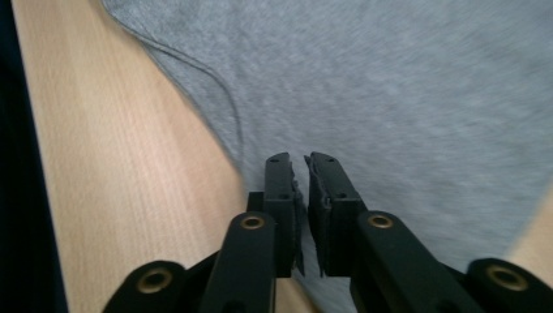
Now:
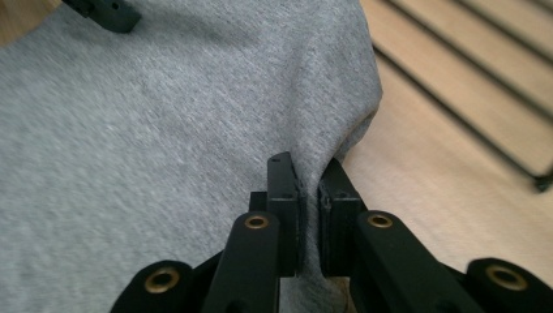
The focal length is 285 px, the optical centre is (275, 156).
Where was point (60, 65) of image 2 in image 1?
out of view
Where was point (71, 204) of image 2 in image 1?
[302, 28]
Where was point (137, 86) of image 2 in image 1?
out of view
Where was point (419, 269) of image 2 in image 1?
on the gripper
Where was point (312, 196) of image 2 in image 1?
moved
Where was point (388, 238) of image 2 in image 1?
on the gripper
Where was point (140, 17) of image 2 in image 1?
out of view
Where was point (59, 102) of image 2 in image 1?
out of view
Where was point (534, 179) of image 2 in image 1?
out of view
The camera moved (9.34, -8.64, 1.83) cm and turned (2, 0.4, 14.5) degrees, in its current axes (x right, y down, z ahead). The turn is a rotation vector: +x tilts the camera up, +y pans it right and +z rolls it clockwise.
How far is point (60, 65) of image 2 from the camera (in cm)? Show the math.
Same point in image 1: out of view, so can't triangulate
Estimated depth ≈ 16.3 cm
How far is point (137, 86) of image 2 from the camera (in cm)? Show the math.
Same point in image 1: out of view, so can't triangulate
Estimated depth ≈ 14.7 cm
